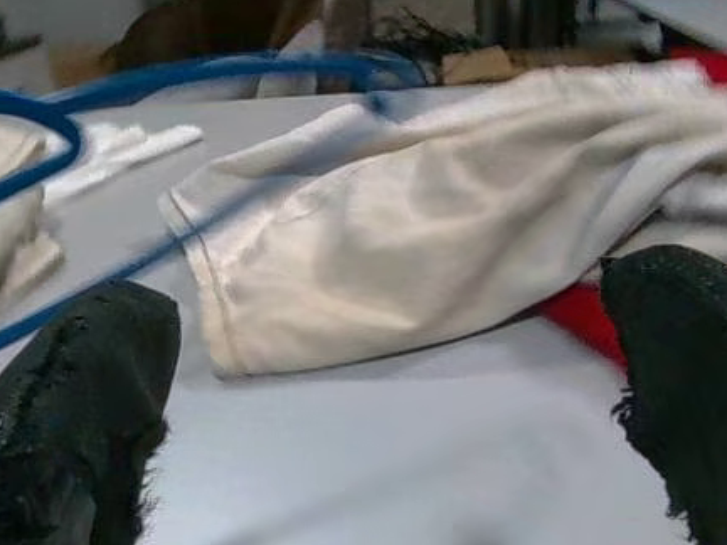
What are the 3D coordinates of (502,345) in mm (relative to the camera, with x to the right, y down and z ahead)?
(64, 33, 318)

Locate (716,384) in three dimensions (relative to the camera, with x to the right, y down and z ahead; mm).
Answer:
(38, 12, 76)

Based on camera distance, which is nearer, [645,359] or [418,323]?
[645,359]

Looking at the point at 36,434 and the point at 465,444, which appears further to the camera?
the point at 465,444

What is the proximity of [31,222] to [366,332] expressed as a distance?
0.932 ft

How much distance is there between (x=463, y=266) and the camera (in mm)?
321

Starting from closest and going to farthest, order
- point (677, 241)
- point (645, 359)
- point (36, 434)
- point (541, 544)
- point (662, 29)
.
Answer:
1. point (36, 434)
2. point (645, 359)
3. point (541, 544)
4. point (677, 241)
5. point (662, 29)

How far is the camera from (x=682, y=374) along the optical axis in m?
0.083

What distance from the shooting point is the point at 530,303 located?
321mm

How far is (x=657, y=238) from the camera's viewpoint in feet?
0.982

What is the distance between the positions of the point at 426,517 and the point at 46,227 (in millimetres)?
373

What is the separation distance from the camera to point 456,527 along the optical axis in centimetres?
22.7

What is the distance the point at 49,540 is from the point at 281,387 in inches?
9.52

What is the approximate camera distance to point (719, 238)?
28.4cm

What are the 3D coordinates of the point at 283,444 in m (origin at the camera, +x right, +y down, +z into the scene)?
(-0.031, 0.067, 0.268)

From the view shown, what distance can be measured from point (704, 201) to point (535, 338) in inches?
3.68

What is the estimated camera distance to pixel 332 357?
310 millimetres

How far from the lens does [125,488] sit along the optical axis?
0.076 metres

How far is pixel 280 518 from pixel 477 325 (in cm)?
13.0

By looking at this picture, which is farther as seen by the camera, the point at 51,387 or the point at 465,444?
the point at 465,444

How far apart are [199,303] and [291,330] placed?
0.070m

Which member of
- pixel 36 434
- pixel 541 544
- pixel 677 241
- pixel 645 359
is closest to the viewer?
pixel 36 434

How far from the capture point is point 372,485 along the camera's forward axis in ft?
0.806
